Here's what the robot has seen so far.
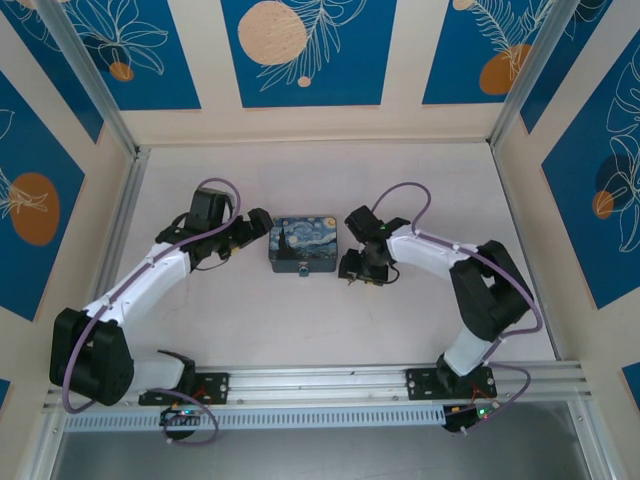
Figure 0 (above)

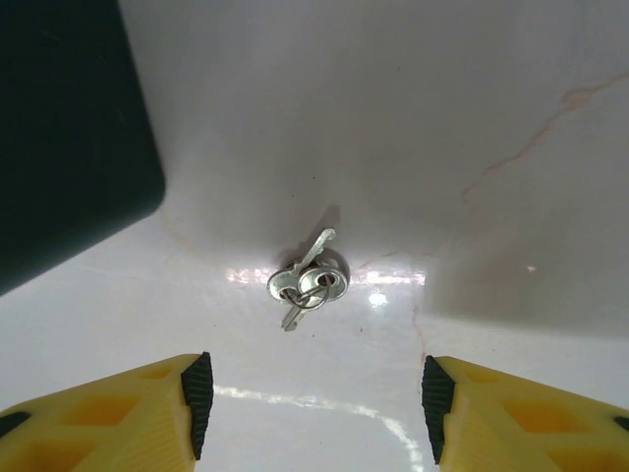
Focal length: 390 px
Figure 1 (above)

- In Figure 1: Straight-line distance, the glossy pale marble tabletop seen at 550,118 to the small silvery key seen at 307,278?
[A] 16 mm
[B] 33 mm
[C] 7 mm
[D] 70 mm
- D
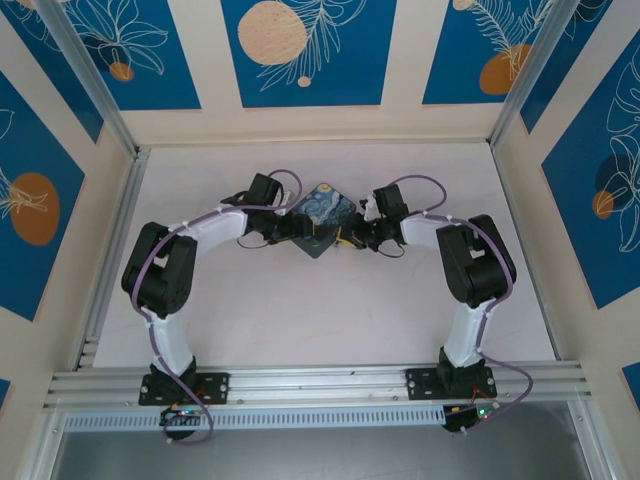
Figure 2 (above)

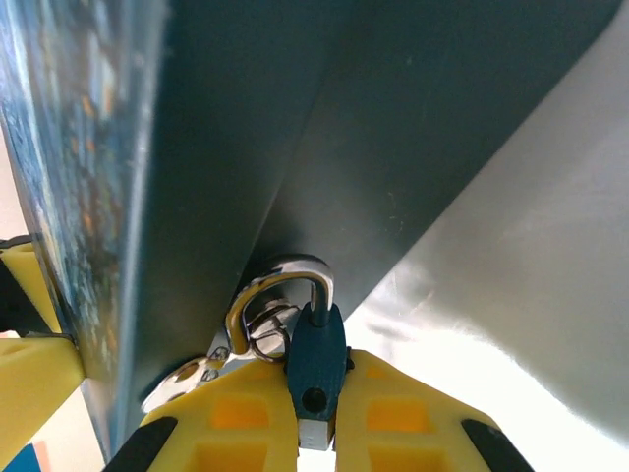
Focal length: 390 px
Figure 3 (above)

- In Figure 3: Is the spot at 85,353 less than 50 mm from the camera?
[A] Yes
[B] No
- B
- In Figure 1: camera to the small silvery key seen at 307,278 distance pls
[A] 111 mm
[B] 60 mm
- A
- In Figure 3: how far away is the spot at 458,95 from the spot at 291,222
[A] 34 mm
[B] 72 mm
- A
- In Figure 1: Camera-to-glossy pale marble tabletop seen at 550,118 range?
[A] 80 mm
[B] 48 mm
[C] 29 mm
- A
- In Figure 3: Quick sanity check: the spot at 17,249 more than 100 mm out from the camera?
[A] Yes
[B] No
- A
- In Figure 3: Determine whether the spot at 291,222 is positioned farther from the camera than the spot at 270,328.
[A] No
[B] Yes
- A
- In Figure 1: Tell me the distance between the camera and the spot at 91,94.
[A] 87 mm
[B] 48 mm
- A
